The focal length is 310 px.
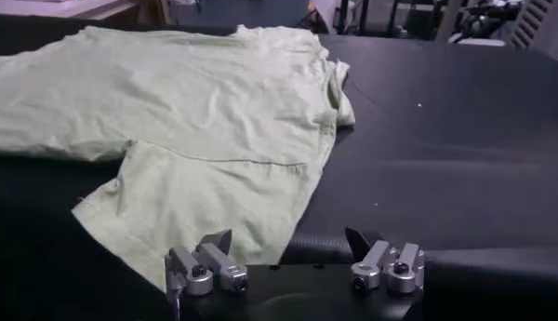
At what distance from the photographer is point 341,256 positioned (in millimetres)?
239

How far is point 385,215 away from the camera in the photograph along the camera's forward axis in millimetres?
272

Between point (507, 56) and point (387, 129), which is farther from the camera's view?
point (507, 56)

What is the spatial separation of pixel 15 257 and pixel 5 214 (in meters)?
0.043

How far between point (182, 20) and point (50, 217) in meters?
4.068

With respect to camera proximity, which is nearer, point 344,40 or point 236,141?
point 236,141

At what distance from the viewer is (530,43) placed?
3.531ft

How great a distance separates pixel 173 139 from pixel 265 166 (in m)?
0.115

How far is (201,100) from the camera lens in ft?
1.357

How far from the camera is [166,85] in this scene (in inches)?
17.36

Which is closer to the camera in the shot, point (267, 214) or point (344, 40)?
point (267, 214)

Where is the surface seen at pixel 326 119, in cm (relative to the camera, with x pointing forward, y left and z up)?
(37.1, -5.8, 4.9)

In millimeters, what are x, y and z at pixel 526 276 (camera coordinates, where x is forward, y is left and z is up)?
(229, -186, -87)

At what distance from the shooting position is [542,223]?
0.878 ft

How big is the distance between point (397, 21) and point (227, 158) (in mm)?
4087

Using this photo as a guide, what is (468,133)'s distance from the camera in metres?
0.380

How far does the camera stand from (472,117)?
41.2cm

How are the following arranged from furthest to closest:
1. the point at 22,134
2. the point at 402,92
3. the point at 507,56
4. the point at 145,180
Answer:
the point at 507,56, the point at 402,92, the point at 22,134, the point at 145,180

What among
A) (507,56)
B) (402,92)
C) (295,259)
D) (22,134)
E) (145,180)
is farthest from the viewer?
(507,56)

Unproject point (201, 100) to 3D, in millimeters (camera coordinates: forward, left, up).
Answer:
(411, 105, 80)

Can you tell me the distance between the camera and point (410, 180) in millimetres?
308

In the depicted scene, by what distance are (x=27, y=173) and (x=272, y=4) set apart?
16.048 feet

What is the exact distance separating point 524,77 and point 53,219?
0.694 metres
